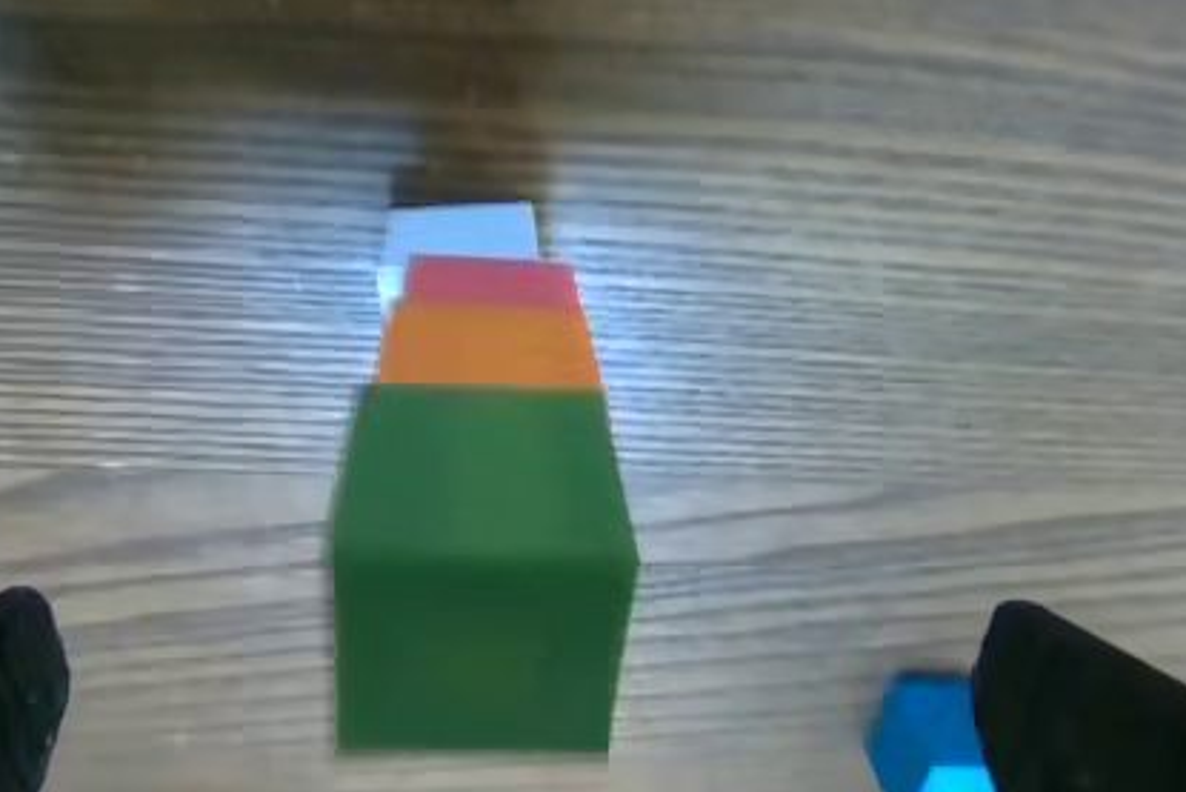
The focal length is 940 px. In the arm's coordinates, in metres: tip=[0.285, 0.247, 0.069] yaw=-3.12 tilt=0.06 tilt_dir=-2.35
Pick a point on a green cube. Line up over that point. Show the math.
Green cube: pixel (481, 564)
Where the gripper would land: (516, 645)
Gap right in the image: about -0.004 m
Gap up in the image: about 0.021 m
Image right, in the arm's axes = (cos(yaw), sin(yaw)) = (cos(-3.12), sin(-3.12)) = (-1.000, -0.022)
Image up, in the arm's axes = (-sin(yaw), cos(yaw)) = (0.022, -1.000)
Move = gap right * image right + gap up * image up = -0.004 * (-1.000, -0.022) + 0.021 * (0.022, -1.000) = (0.004, -0.021) m
Target = tip + move = (0.285, 0.247) + (0.004, -0.021) = (0.289, 0.226) m
Distance to move = sqrt(0.004^2 + (-0.021)^2) = 0.021 m
Lined up already (within 0.02 m)? 0.021 >= 0.02, so no
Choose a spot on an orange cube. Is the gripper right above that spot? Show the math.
Orange cube: pixel (490, 347)
Where the gripper would land: (516, 645)
Gap right in the image: about -0.002 m
Gap up in the image: about 0.025 m
Image right, in the arm's axes = (cos(yaw), sin(yaw)) = (cos(-3.12), sin(-3.12)) = (-1.000, -0.022)
Image up, in the arm's axes = (-sin(yaw), cos(yaw)) = (0.022, -1.000)
Move = gap right * image right + gap up * image up = -0.002 * (-1.000, -0.022) + 0.025 * (0.022, -1.000) = (0.003, -0.025) m
Target = tip + move = (0.285, 0.247) + (0.003, -0.025) = (0.288, 0.222) m
Distance to move = sqrt(0.003^2 + (-0.025)^2) = 0.025 m
Lined up (within 0.02 m)? 0.025 >= 0.02, so no
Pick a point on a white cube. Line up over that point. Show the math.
White cube: pixel (455, 233)
Where the gripper would land: (516, 645)
Gap right in the image: about -0.009 m
Gap up in the image: about 0.018 m
Image right, in the arm's axes = (cos(yaw), sin(yaw)) = (cos(-3.12), sin(-3.12)) = (-1.000, -0.022)
Image up, in the arm's axes = (-sin(yaw), cos(yaw)) = (0.022, -1.000)
Move = gap right * image right + gap up * image up = -0.009 * (-1.000, -0.022) + 0.018 * (0.022, -1.000) = (0.009, -0.018) m
Target = tip + move = (0.285, 0.247) + (0.009, -0.018) = (0.294, 0.229) m
Distance to move = sqrt(0.009^2 + (-0.018)^2) = 0.02012 m
Lined up already (within 0.02 m)? 0.02012 >= 0.02, so no
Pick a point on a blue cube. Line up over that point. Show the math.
Blue cube: pixel (924, 756)
Where the gripper would land: (516, 645)
Gap right in the image: about 0.099 m
Gap up in the image: about -0.104 m
Image right, in the arm's axes = (cos(yaw), sin(yaw)) = (cos(-3.12), sin(-3.12)) = (-1.000, -0.022)
Image up, in the arm's axes = (-sin(yaw), cos(yaw)) = (0.022, -1.000)
Move = gap right * image right + gap up * image up = 0.099 * (-1.000, -0.022) + (-0.104) * (0.022, -1.000) = (-0.101, 0.102) m
Target = tip + move = (0.285, 0.247) + (-0.101, 0.102) = (0.184, 0.349) m
Distance to move = sqrt((-0.101)^2 + 0.102^2) = 0.144 m
Lined up already (within 0.02 m)? 0.144 >= 0.02, so no
